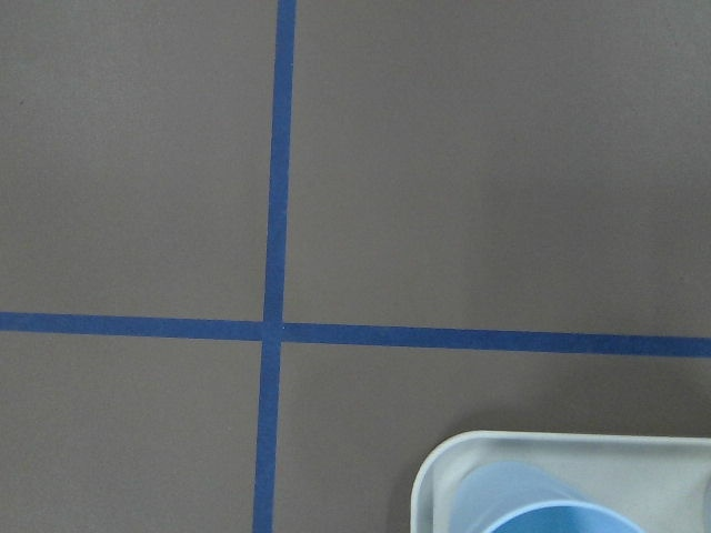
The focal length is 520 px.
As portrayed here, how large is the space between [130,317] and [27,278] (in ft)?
0.198

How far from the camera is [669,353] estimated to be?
0.254m

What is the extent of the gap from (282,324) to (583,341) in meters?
0.151

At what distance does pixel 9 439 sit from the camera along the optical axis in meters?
0.266

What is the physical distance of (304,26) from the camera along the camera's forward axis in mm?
275

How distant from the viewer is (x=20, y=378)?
26.8 centimetres

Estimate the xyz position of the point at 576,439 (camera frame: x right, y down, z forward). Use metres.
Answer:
(0.104, 0.080, 0.244)

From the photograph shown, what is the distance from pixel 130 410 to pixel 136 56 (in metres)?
0.188

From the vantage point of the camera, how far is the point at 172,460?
0.261m

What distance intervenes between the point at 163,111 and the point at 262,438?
178mm

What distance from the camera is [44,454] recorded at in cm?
26.5

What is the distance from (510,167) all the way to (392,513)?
0.183 meters

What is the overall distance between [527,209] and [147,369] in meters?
0.211

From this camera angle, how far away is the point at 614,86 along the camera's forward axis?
0.869 ft

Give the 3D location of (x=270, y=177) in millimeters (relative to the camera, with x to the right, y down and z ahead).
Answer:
(-45, -48, 270)

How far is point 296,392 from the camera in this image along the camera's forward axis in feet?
0.855

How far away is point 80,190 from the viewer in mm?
274

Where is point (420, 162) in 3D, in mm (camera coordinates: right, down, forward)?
(33, -55, 266)
